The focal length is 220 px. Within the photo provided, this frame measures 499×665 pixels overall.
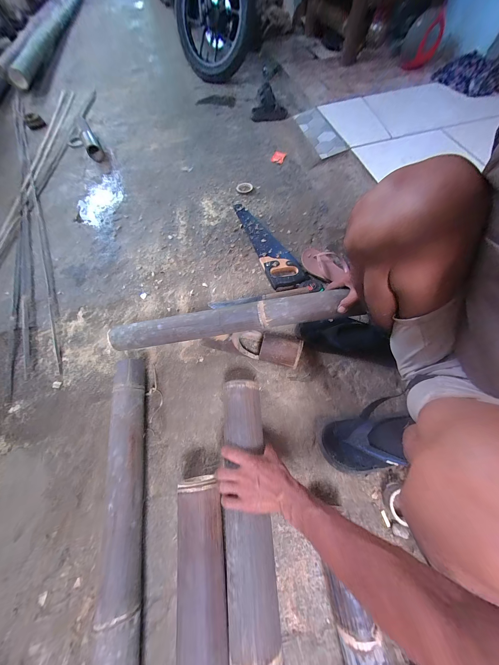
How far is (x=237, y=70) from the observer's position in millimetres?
1232

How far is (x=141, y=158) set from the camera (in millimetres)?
1054

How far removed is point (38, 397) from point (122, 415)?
307 mm

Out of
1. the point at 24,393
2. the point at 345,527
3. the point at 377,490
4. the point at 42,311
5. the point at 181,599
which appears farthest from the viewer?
the point at 42,311

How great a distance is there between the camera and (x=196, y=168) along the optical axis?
1007mm

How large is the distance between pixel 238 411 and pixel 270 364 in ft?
0.568

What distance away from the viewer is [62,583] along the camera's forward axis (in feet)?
1.449

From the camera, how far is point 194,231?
0.845 metres

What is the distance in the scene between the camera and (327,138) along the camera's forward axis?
945 mm

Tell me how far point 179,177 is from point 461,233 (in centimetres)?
112.4

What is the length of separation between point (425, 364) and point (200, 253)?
737 mm

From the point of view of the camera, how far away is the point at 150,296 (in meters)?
0.741

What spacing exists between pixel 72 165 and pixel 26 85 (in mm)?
871

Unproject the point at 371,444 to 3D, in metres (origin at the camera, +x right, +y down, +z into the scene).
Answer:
(0.267, 0.246, 0.476)

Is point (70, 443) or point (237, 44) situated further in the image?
point (237, 44)

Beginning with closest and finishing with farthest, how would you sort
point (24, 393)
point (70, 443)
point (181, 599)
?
point (181, 599) → point (70, 443) → point (24, 393)

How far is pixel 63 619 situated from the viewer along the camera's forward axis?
0.423m

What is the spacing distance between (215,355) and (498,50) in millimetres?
1746

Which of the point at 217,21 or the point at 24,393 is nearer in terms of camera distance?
the point at 24,393

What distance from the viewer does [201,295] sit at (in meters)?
0.725

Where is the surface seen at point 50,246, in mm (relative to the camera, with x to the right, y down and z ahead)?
(-760, -327, 831)

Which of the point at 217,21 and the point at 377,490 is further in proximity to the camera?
the point at 217,21

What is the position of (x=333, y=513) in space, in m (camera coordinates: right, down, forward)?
(0.126, 0.271, 0.326)
